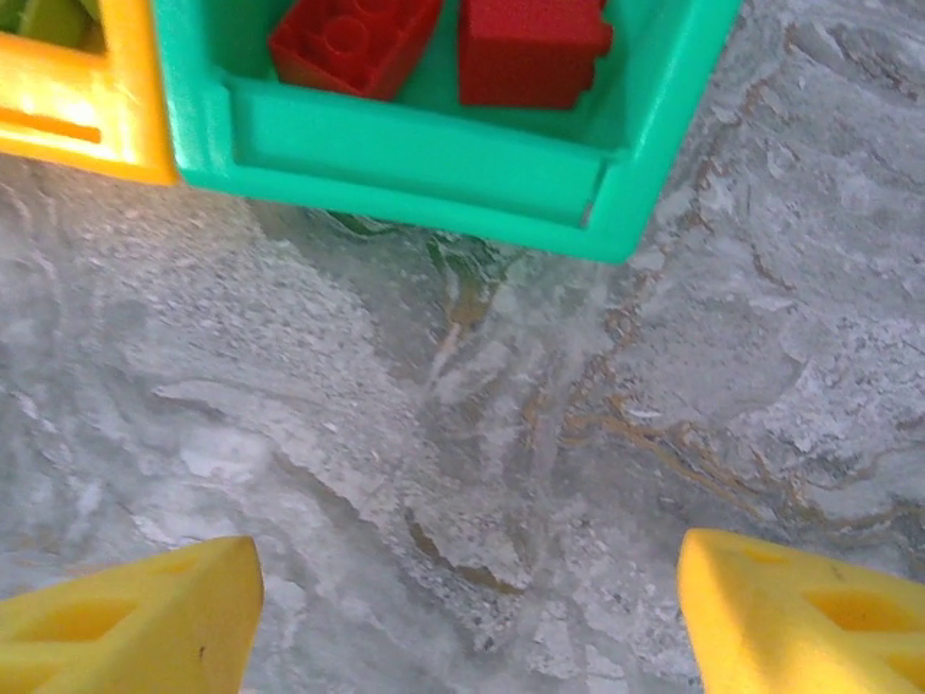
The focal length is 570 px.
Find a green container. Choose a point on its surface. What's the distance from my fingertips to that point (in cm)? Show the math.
Where the fingertips would meet: at (470, 561), depth ≈ 9.3 cm
Green container: at (560, 181), depth ≈ 14.1 cm
Forward = object depth − fingertip depth = 14.1 − 9.3 = 4.8 cm
Right of the fingertips ≈ 2.3 cm
Down from the fingertips ≈ -7.7 cm
Distance = √(forward² + right² + down²) = √(4.8² + 2.3² + (-7.7)²) = 9.4 cm
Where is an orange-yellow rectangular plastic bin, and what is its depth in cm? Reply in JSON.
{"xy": [84, 109], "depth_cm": 13.4}
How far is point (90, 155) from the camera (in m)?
0.140
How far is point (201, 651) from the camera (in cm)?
7.4
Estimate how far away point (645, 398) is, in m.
0.174
